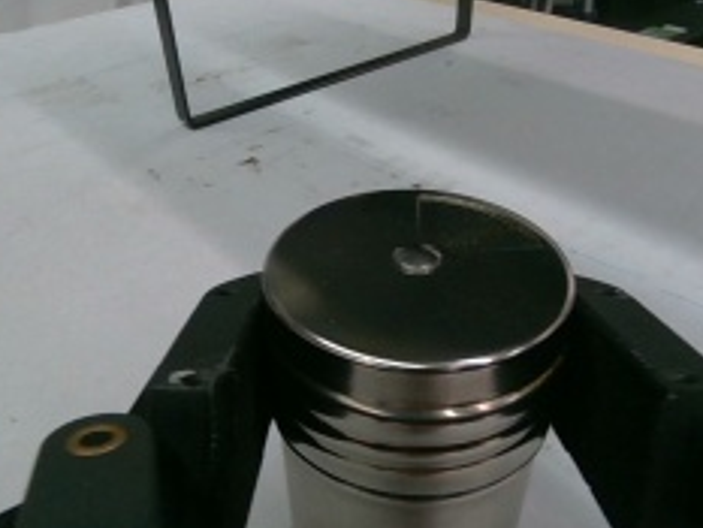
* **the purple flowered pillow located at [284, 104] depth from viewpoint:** No purple flowered pillow visible.
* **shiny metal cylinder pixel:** [414, 426]
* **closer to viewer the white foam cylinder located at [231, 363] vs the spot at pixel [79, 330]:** Can't see any white foam cylinder.
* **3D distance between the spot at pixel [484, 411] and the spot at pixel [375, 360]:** 0.014 metres.
